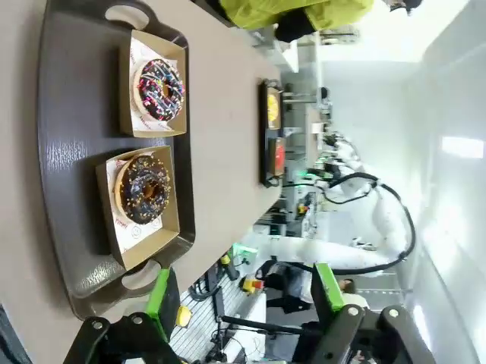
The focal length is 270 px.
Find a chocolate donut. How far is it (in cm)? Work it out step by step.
Pixel: (142, 189)
Endpoints: (142, 155), (142, 224)
Size in the image = 224 - 155 = 69 px
True size ≈ 9.3 cm
Distance = focal length × true size / size in the image = 270 × 9.3 / 69 = 36.4 cm
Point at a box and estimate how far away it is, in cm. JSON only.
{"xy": [134, 242], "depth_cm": 37.5}
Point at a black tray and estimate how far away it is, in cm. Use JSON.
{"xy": [78, 124], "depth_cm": 28.1}
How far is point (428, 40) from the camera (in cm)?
295.7
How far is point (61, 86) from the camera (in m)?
0.25
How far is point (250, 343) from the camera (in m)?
1.23
